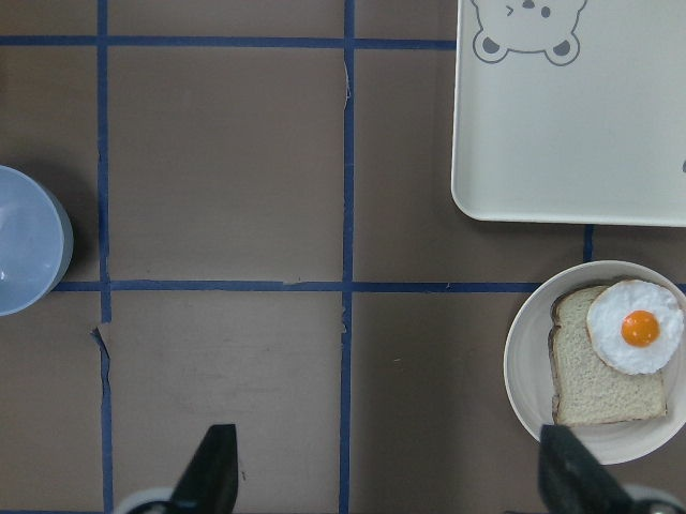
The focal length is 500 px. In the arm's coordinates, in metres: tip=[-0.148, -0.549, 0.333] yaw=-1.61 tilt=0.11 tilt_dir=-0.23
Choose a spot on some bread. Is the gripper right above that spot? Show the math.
Bread: pixel (594, 395)
Where the gripper would land: (354, 314)
Error right in the image ≈ 0.231 m
Error up in the image ≈ -0.081 m
Image right, in the arm's axes = (cos(yaw), sin(yaw)) = (cos(-1.61), sin(-1.61)) = (-0.039, -0.999)
Image up, in the arm's axes = (-sin(yaw), cos(yaw)) = (0.999, -0.039)
Move = error right * image right + error up * image up = 0.231 * (-0.039, -0.999) + (-0.081) * (0.999, -0.039) = (-0.090, -0.228) m
Target = tip + move = (-0.148, -0.549) + (-0.090, -0.228) = (-0.238, -0.777) m
Length of the move = sqrt((-0.090)^2 + (-0.228)^2) = 0.245 m
Lined up (within 0.02 m)? 0.245 >= 0.02, so no
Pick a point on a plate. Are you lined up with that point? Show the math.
Plate: pixel (615, 443)
Where the gripper would land: (354, 314)
Error right in the image ≈ 0.256 m
Error up in the image ≈ -0.131 m
Image right, in the arm's axes = (cos(yaw), sin(yaw)) = (cos(-1.61), sin(-1.61)) = (-0.039, -0.999)
Image up, in the arm's axes = (-sin(yaw), cos(yaw)) = (0.999, -0.039)
Move = error right * image right + error up * image up = 0.256 * (-0.039, -0.999) + (-0.131) * (0.999, -0.039) = (-0.141, -0.251) m
Target = tip + move = (-0.148, -0.549) + (-0.141, -0.251) = (-0.289, -0.800) m
Length of the move = sqrt((-0.141)^2 + (-0.251)^2) = 0.288 m
Lined up (within 0.02 m)? 0.288 >= 0.02, so no
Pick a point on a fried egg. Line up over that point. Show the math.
Fried egg: pixel (635, 320)
Where the gripper would land: (354, 314)
Error right in the image ≈ 0.265 m
Error up in the image ≈ -0.007 m
Image right, in the arm's axes = (cos(yaw), sin(yaw)) = (cos(-1.61), sin(-1.61)) = (-0.039, -0.999)
Image up, in the arm's axes = (-sin(yaw), cos(yaw)) = (0.999, -0.039)
Move = error right * image right + error up * image up = 0.265 * (-0.039, -0.999) + (-0.007) * (0.999, -0.039) = (-0.017, -0.264) m
Target = tip + move = (-0.148, -0.549) + (-0.017, -0.264) = (-0.165, -0.813) m
Length of the move = sqrt((-0.017)^2 + (-0.264)^2) = 0.265 m
Lined up to begin with (within 0.02 m)? 0.265 >= 0.02, so no
